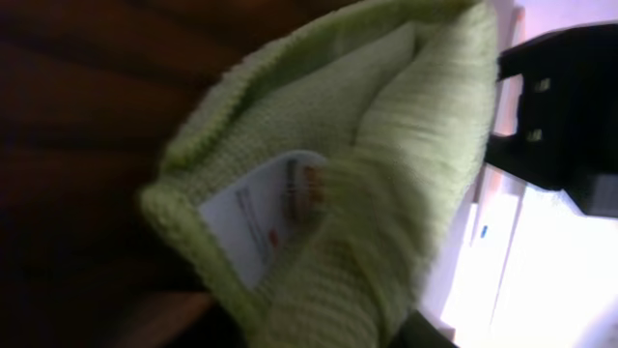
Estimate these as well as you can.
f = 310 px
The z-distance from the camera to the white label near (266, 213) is 0.076 meters.
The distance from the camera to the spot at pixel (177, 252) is 0.072 meters.
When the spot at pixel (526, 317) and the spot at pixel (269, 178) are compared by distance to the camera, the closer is the spot at pixel (269, 178).
